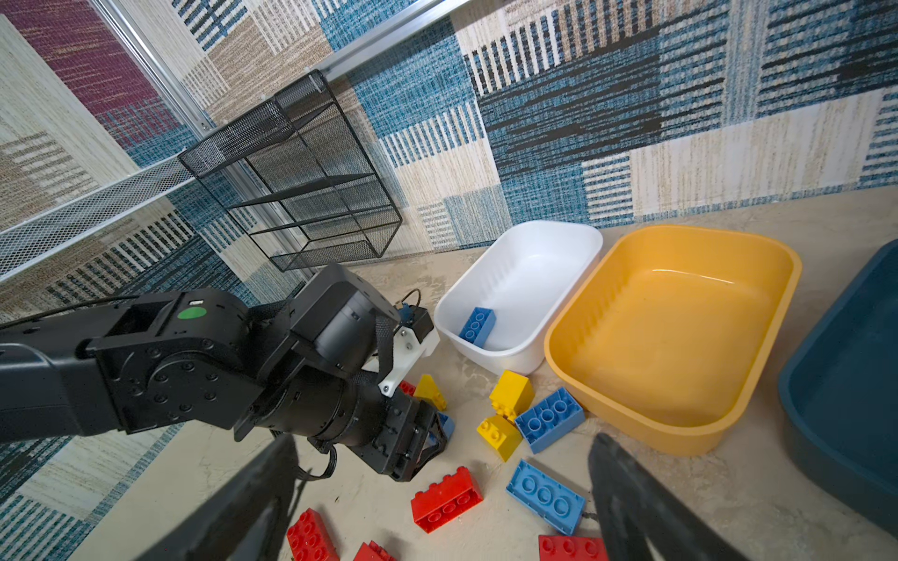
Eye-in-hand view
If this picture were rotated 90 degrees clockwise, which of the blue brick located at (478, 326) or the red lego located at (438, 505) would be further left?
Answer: The red lego
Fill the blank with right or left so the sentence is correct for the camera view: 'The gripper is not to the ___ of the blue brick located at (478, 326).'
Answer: Right
